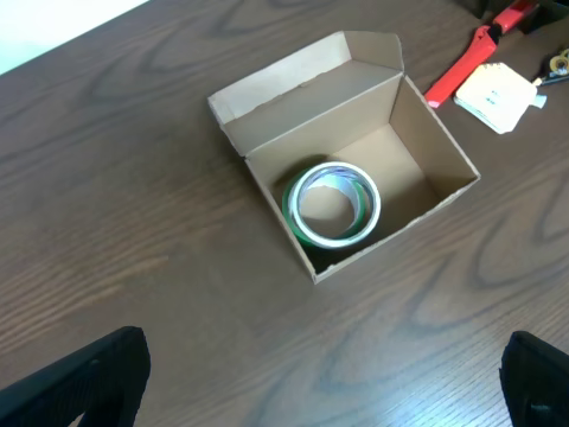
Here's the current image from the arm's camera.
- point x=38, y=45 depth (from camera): 55.8 centimetres
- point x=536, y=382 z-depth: 7.7 centimetres
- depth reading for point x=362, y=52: 47.6 centimetres
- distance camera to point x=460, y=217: 45.0 centimetres
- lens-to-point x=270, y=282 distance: 45.4 centimetres
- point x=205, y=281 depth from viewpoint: 46.3 centimetres
